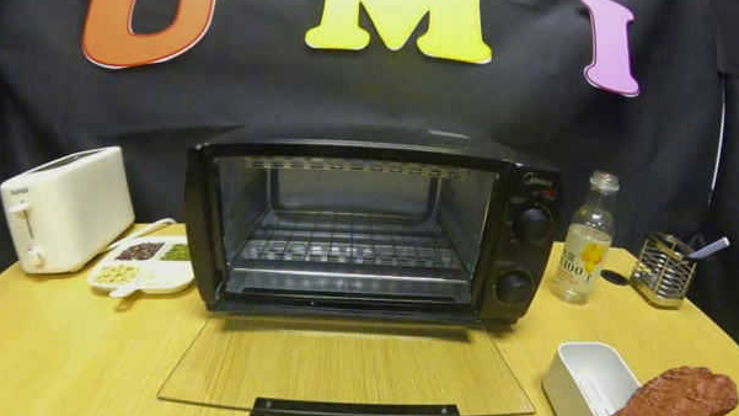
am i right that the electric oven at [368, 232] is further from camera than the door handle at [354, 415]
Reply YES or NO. YES
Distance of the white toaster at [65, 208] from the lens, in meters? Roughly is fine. Approximately 0.41 meters.
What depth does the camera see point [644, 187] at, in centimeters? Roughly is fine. The depth is 77 centimeters.
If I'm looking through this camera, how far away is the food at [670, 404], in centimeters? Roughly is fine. Approximately 19 centimeters.
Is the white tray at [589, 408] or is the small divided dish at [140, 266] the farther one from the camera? the small divided dish
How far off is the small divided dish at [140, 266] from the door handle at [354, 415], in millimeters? Looks like 377 millimeters.
